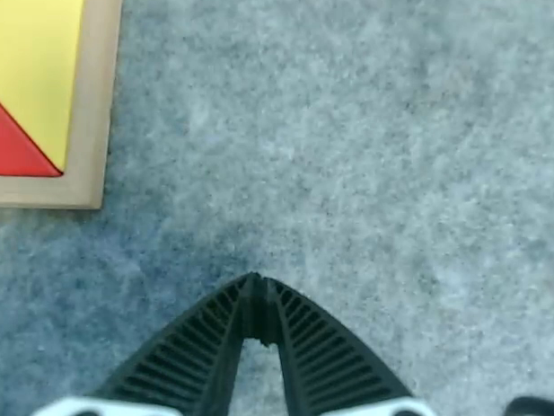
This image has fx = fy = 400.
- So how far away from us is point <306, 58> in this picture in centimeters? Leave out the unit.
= 14.8
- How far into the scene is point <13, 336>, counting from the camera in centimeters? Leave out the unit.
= 13.8
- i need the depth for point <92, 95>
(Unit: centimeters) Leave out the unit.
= 14.2
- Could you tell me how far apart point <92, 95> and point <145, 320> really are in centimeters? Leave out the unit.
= 7.9
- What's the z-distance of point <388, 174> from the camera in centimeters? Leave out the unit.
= 14.0
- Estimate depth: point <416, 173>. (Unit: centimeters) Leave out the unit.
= 14.0
